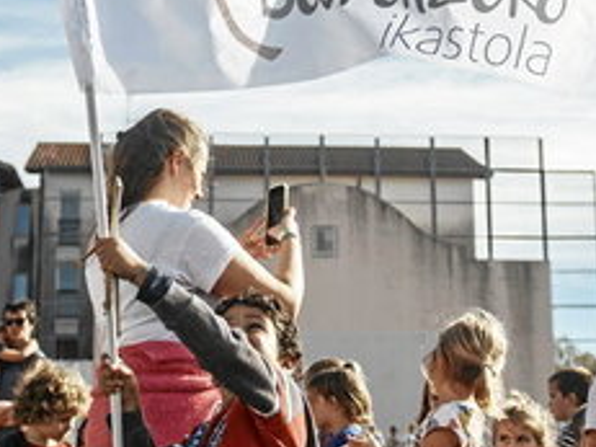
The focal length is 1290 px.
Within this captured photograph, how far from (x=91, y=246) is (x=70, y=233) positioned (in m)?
57.5

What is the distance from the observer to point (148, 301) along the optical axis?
117 inches

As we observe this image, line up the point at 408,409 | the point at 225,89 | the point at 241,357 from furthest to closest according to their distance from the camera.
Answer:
the point at 408,409 > the point at 225,89 > the point at 241,357

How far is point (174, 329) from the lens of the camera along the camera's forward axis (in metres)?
3.00

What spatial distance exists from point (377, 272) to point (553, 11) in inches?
1392

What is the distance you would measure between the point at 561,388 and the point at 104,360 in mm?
5057

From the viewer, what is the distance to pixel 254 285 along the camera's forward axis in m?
3.47

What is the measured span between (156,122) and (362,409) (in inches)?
99.7

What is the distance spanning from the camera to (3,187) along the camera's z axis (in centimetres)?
6549

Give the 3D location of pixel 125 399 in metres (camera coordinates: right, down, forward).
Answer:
(-0.48, 0.48, 3.53)

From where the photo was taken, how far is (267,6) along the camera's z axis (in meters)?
3.87

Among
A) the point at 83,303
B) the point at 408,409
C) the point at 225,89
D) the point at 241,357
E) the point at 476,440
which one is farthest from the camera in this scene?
the point at 83,303

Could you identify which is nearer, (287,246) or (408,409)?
(287,246)

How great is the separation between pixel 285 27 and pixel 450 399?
6.06 feet

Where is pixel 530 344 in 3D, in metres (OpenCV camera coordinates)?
(6.83, 3.60, 38.65)

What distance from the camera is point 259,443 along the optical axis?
3.16 meters

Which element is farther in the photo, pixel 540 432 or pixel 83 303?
pixel 83 303

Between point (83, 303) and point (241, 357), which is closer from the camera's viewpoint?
point (241, 357)

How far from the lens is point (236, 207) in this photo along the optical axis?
3998 centimetres

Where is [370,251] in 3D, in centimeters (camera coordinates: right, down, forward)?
(217, 87, 3949)

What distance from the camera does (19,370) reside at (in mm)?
7158

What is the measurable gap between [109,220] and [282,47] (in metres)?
0.86

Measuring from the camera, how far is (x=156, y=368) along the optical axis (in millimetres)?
3497
